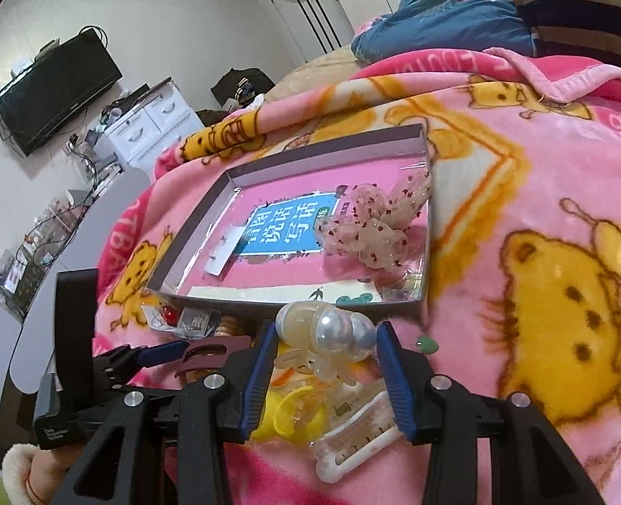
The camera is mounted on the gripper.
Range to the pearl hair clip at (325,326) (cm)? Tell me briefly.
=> About 10.2 centimetres from the camera.
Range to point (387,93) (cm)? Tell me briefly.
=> About 40.1 centimetres from the camera.
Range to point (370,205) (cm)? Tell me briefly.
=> About 23.2 centimetres from the camera.
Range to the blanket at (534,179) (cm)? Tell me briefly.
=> About 19.5 centimetres from the camera.
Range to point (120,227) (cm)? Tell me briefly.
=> About 47.6 centimetres from the camera.
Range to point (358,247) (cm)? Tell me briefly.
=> About 21.0 centimetres from the camera.
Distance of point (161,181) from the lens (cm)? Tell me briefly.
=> Point (161,181) sits about 51.7 centimetres away.
